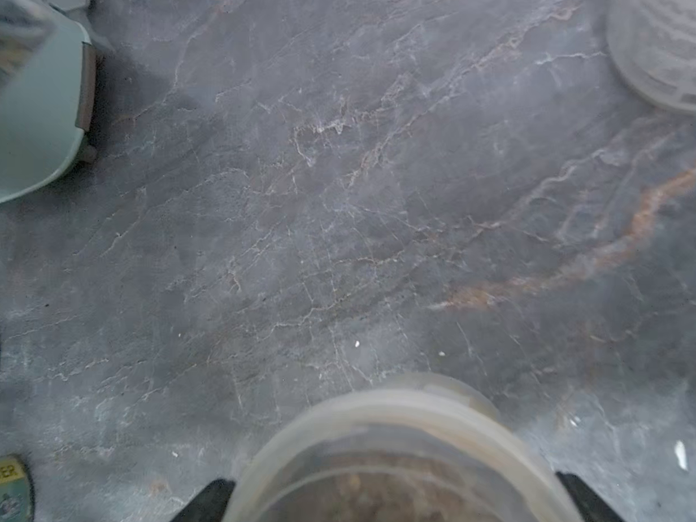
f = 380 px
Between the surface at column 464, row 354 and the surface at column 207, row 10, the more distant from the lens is the surface at column 207, row 10.
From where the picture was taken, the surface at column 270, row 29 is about 27 centimeters away.
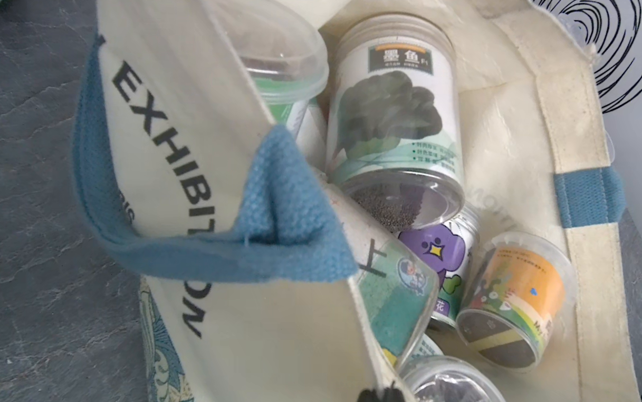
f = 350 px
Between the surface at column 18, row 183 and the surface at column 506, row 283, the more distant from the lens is the surface at column 18, row 183.
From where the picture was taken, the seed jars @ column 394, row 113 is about 19 centimeters away.
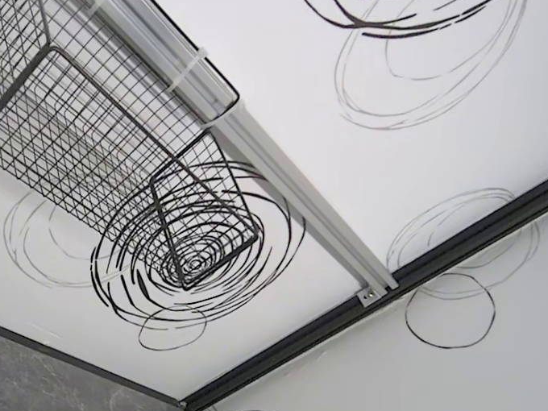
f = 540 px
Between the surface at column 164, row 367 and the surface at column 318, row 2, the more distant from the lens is the surface at column 164, row 367.
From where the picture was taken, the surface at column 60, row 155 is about 60 centimeters away.
